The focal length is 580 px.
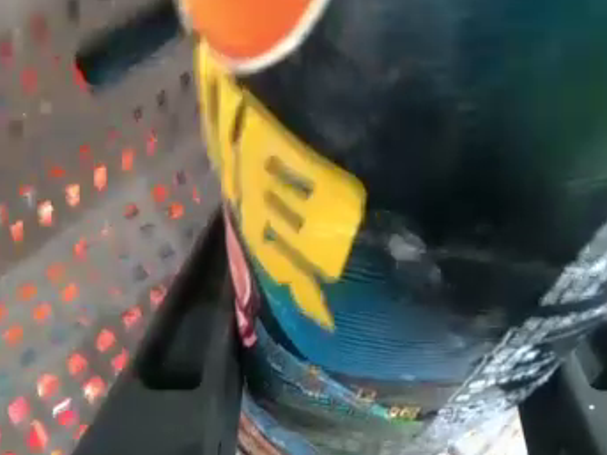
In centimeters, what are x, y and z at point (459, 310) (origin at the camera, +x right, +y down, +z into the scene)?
(1.6, 0.8, 5.8)

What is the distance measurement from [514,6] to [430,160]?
1.3cm

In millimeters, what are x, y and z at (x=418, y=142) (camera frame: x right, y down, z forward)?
(9, -6, 44)

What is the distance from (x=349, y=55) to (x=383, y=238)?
18 millimetres

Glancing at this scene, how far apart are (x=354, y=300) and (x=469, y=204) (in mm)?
18

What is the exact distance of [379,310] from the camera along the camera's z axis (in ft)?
0.196

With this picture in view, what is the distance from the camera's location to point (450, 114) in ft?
0.135

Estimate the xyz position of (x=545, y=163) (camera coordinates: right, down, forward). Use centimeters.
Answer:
(1.8, -0.5, 4.3)

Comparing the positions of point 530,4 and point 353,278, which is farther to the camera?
point 353,278

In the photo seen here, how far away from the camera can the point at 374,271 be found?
5.6 centimetres

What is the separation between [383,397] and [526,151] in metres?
0.043

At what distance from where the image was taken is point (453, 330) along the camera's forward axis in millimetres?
61

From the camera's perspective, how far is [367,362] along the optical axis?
68 mm

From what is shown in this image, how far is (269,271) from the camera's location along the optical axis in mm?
64

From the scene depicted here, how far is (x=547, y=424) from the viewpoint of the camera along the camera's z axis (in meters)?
0.086

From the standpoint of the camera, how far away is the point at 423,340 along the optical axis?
63 millimetres

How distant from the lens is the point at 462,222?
49mm
